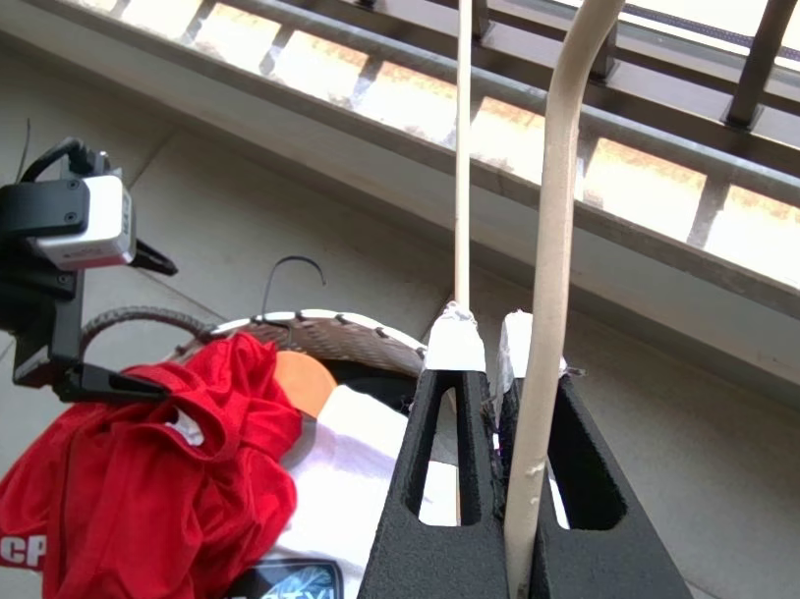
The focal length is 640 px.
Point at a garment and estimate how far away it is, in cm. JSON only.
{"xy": [142, 514], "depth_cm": 39.6}
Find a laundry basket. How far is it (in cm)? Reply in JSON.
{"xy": [351, 342], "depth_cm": 53.4}
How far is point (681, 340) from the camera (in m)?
0.745
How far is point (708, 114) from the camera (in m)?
0.519
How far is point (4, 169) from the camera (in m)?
1.162
